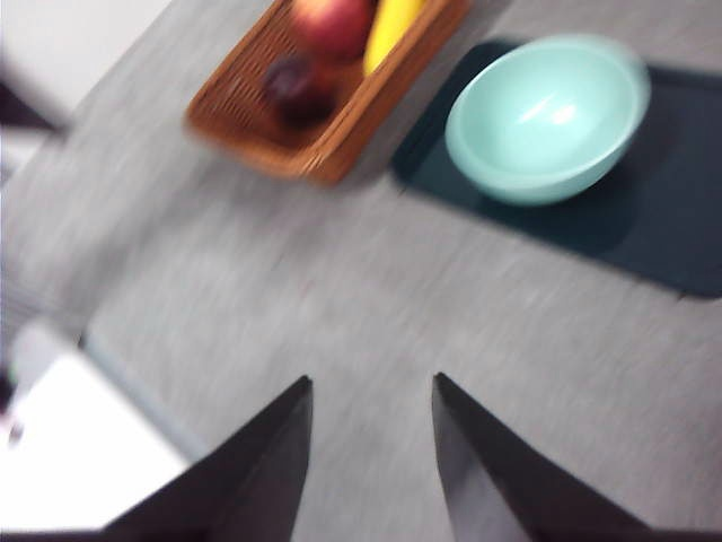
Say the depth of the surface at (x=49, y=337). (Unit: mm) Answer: 513 millimeters
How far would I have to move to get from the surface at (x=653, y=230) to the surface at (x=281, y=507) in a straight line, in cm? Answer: 31.2 centimeters
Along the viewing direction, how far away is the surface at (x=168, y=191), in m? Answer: 0.551 meters
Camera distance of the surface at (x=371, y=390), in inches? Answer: 13.9 inches
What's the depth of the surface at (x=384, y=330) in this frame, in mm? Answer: 371 millimeters
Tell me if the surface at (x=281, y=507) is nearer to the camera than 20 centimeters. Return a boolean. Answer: true
